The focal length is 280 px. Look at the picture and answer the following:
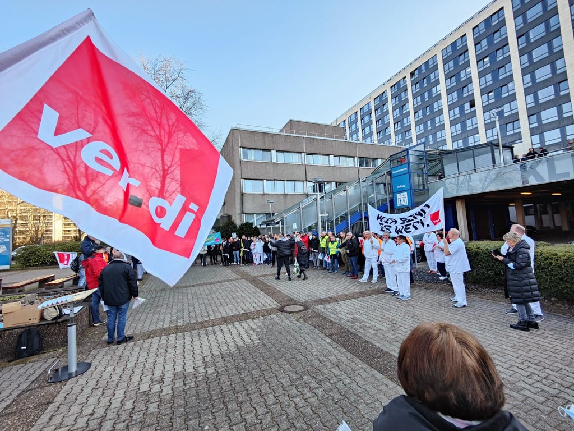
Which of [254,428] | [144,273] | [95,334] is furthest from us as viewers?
[144,273]

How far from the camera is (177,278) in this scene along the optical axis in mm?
2027

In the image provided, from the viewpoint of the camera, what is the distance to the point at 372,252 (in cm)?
1041

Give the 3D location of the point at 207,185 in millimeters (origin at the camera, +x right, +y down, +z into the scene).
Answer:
(-724, -272, 2500)

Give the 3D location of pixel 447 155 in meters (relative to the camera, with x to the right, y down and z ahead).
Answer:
(12.55, -4.67, 21.55)

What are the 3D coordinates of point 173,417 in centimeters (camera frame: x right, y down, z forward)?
(-135, 241, 328)

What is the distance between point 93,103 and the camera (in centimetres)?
207

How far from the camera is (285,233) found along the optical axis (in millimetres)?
22906

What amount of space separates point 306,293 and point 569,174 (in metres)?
16.1

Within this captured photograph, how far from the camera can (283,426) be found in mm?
3025

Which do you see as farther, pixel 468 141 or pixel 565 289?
pixel 468 141

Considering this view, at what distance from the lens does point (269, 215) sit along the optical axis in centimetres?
2981

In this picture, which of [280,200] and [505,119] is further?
[505,119]

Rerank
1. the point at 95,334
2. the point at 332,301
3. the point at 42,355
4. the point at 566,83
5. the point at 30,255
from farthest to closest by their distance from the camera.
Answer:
the point at 566,83
the point at 30,255
the point at 332,301
the point at 95,334
the point at 42,355

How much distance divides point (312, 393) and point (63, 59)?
427cm

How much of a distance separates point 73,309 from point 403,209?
19065 mm

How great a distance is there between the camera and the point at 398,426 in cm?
116

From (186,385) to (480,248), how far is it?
28.2 feet

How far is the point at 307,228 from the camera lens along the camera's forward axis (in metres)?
22.4

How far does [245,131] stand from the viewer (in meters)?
29.6

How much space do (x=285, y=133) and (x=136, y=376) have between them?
30382mm

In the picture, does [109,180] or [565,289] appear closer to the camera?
[109,180]

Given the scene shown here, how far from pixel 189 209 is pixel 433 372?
1.97 meters
